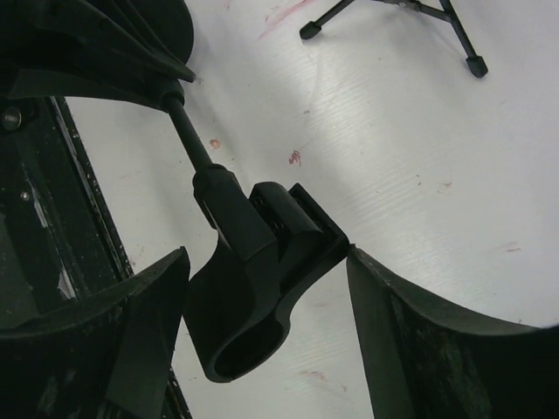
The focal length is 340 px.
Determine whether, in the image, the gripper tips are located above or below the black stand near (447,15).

Below.

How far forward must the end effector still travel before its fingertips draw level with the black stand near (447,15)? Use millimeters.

About 231 millimeters.

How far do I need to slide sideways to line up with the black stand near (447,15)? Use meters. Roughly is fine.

Right: 0.15 meters.

